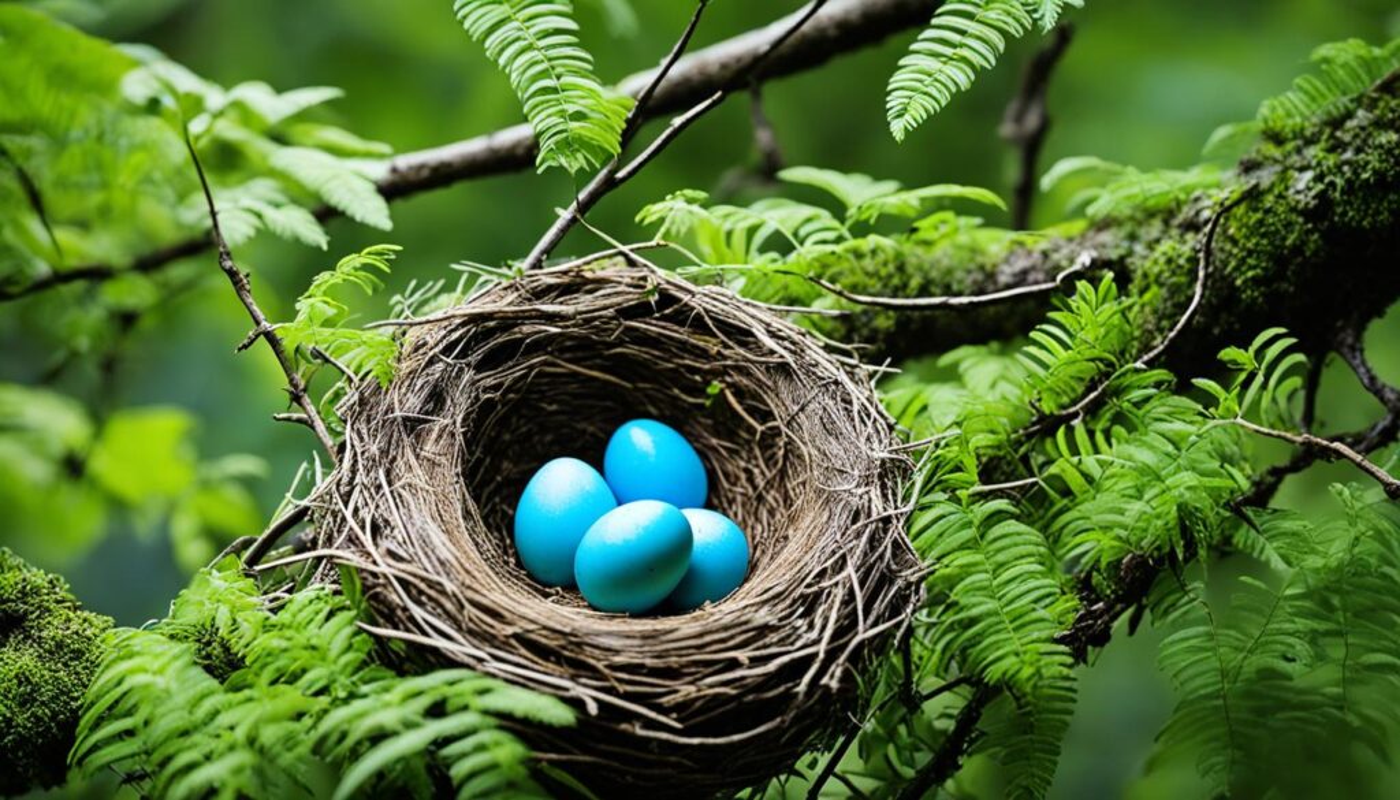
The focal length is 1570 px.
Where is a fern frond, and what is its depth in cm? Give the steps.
Pixel: (991, 591)
Edges: (950, 501), (1035, 688)
Size in the image = √((1035 − 950)² + (688 − 501)²) = 205 px
Actual size ≈ 4.3 cm
Distance = focal length × actual size ÷ size in the image = 1570 × 4.3 ÷ 205 = 32.9 cm
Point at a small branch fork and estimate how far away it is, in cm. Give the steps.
Pixel: (257, 316)
Edges: (185, 130), (331, 458)
Size in the image = √((331 − 185)² + (458 − 130)²) = 359 px
Actual size ≈ 7.7 cm
Distance = focal length × actual size ÷ size in the image = 1570 × 7.7 ÷ 359 = 33.7 cm
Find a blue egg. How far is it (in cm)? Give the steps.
Pixel: (559, 517)
Edges: (535, 579), (580, 461)
Size in the image = √((580 − 535)² + (579 − 461)²) = 126 px
Actual size ≈ 3.0 cm
Distance = focal length × actual size ÷ size in the image = 1570 × 3.0 ÷ 126 = 37.4 cm
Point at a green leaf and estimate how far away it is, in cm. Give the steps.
Pixel: (335, 183)
Edges: (278, 149), (393, 222)
Size in the image = √((393 − 278)² + (222 − 149)²) = 136 px
Actual size ≈ 3.5 cm
Distance = focal length × actual size ÷ size in the image = 1570 × 3.5 ÷ 136 = 40.4 cm
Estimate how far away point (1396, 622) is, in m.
0.338
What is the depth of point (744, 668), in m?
0.314
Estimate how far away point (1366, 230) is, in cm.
36.9
